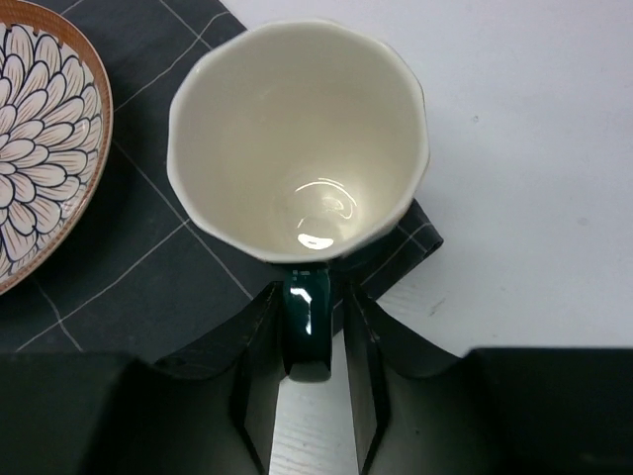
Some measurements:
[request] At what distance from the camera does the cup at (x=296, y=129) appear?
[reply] Roughly 5.9 inches.
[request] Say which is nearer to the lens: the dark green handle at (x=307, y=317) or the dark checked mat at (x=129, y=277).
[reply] The dark green handle.
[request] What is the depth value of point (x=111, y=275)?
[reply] Roughly 8.9 inches.
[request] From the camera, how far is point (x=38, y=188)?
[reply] Roughly 9.5 inches.
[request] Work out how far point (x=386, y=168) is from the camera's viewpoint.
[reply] Roughly 5.4 inches.
